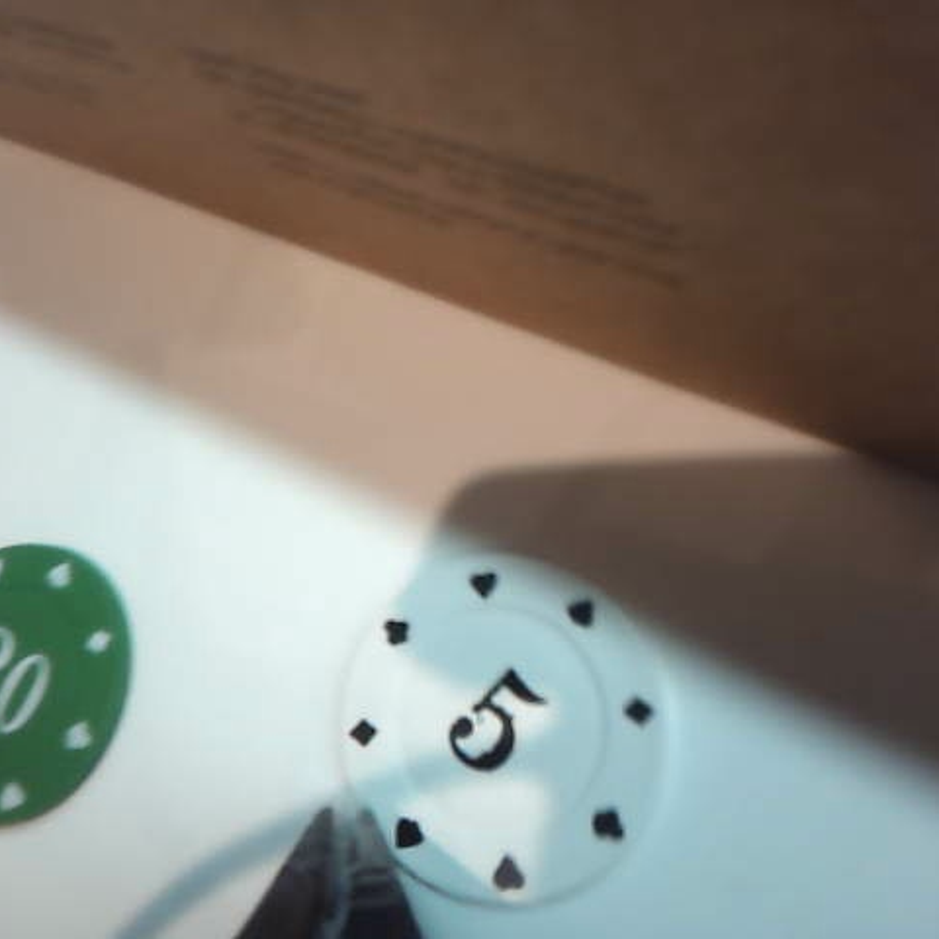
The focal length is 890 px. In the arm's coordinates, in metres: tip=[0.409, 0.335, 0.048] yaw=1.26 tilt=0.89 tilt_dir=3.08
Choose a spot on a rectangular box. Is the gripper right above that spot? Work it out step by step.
Rectangular box: at (578, 178)
Spot straight below the gripper: (384, 807)
Error right in the image ≈ 0.032 m
Error up in the image ≈ 0.052 m
Image right, in the arm's axes = (cos(yaw), sin(yaw)) = (cos(1.26), sin(1.26)) = (0.306, 0.952)
Image up, in the arm's axes = (-sin(yaw), cos(yaw)) = (-0.952, 0.306)
Move = error right · image right + error up · image up = 0.032 · (0.306, 0.952) + 0.052 · (-0.952, 0.306) = (-0.040, 0.046) m
Goal = tip + move = (0.409, 0.335) + (-0.040, 0.046) = (0.369, 0.381) m
Distance to move = √((-0.040)² + 0.046²) = 0.061 m
Lined up (within 0.02 m)? 0.061 ≥ 0.02, so no
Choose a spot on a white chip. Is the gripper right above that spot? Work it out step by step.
White chip: at (501, 726)
Spot straight below the gripper: (384, 807)
Error right in the image ≈ 0.015 m
Error up in the image ≈ 0.009 m
Image right, in the arm's axes = (cos(yaw), sin(yaw)) = (cos(1.26), sin(1.26)) = (0.306, 0.952)
Image up, in the arm's axes = (-sin(yaw), cos(yaw)) = (-0.952, 0.306)
Move = error right · image right + error up · image up = 0.015 · (0.306, 0.952) + 0.009 · (-0.952, 0.306) = (-0.004, 0.017) m
Goal = tip + move = (0.409, 0.335) + (-0.004, 0.017) = (0.405, 0.352) m
Distance to move = √((-0.004)² + 0.017²) = 0.017 m
Lined up (within 0.02 m)? 0.017 < 0.02, so yes
